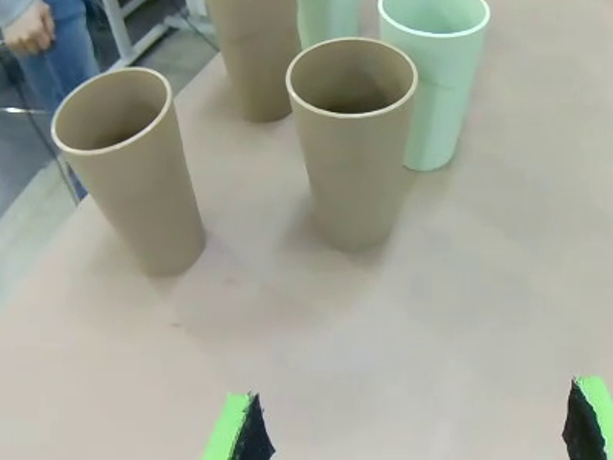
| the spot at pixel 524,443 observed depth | 35.7 cm |
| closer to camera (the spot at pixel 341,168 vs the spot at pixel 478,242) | the spot at pixel 341,168 |
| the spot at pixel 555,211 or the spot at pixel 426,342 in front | the spot at pixel 426,342 |
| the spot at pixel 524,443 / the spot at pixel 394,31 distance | 32.1 cm |
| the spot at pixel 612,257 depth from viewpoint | 44.2 cm |
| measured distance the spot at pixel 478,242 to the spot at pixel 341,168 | 15.9 cm |
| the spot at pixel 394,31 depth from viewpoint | 39.9 cm |
